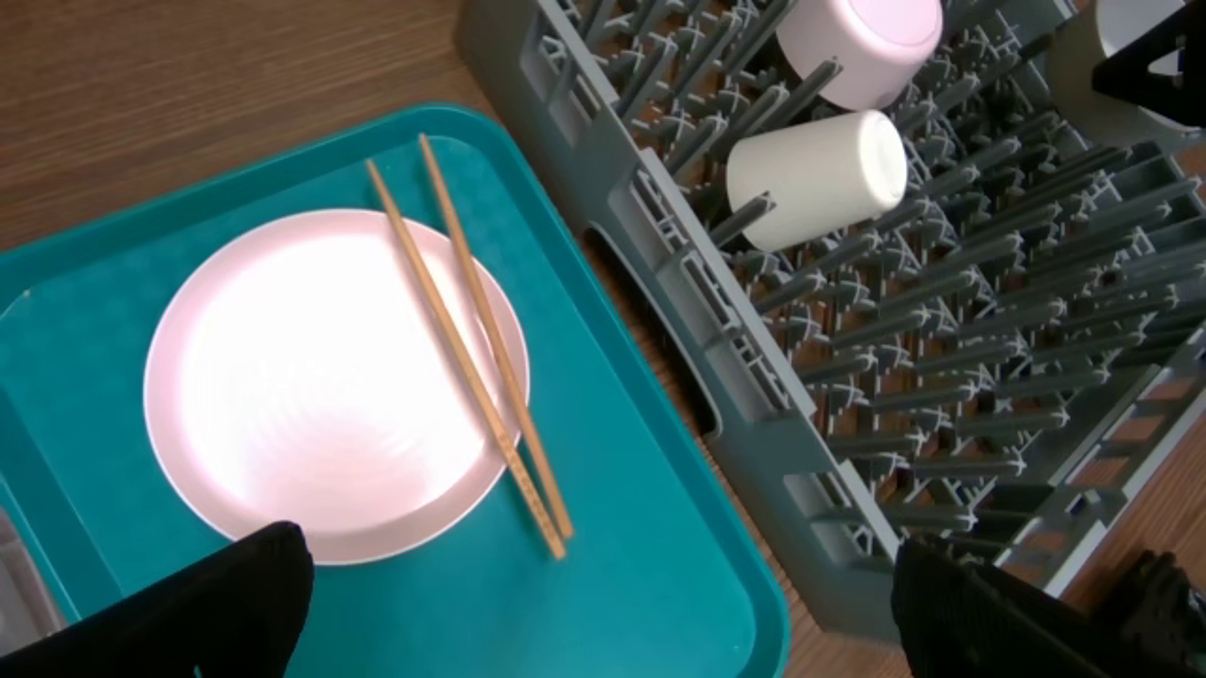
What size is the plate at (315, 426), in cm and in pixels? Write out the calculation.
Physical span ≈ 17.9 cm
Edge pixels: (226, 244), (378, 558)
Span in the image = √((378 − 226)² + (558 − 244)²) = 349 px
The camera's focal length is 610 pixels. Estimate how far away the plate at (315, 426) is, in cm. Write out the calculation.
Depth = focal length × physical span ÷ span in the image = 610 × 17.9 ÷ 349 = 31.3 cm
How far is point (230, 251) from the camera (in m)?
0.314
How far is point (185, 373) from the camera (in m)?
0.303
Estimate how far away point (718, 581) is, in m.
0.378
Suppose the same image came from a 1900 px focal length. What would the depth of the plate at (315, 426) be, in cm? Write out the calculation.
Depth = focal length × physical span ÷ span in the image = 1900 × 17.9 ÷ 349 = 97.4 cm
